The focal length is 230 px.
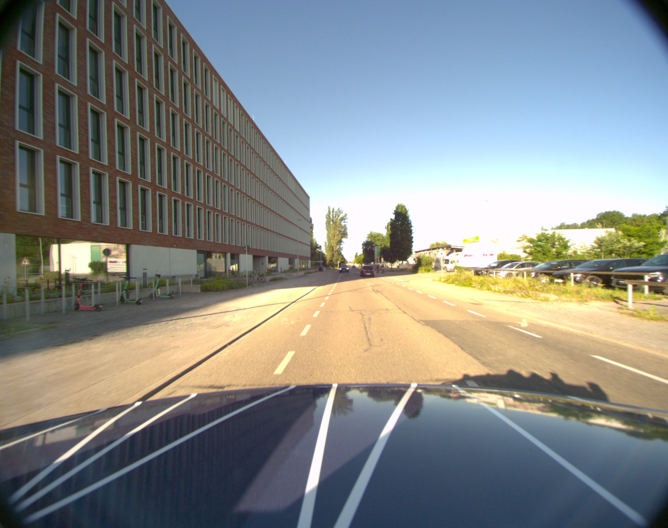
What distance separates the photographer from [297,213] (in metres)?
53.8

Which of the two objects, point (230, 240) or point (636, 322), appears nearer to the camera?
point (636, 322)

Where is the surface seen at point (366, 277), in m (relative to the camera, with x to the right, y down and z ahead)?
(3.74, 1.25, 27.76)

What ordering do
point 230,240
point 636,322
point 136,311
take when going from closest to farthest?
point 636,322
point 136,311
point 230,240

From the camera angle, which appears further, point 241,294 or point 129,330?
point 241,294

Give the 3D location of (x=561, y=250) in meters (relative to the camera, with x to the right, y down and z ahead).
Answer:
(25.46, -1.83, 26.40)

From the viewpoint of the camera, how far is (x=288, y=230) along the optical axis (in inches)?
1834

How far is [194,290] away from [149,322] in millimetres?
7369

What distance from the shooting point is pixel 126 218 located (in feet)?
47.5

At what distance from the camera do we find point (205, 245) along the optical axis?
21545 millimetres

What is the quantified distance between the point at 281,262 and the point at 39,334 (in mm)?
36846

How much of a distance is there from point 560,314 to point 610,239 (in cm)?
3018

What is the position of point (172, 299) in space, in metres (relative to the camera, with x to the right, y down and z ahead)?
(-7.85, 1.57, 11.29)

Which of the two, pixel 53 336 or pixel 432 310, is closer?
pixel 53 336

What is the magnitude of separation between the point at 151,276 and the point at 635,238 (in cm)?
4767

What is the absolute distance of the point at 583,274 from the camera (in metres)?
12.3

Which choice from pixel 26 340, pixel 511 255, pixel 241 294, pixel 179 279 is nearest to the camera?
pixel 26 340

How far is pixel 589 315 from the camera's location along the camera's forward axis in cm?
770

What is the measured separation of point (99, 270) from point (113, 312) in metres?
8.92

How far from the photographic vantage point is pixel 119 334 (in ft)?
20.1

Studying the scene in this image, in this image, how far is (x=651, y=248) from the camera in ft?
84.7

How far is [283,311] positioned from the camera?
939 cm

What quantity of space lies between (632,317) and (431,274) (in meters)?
35.8
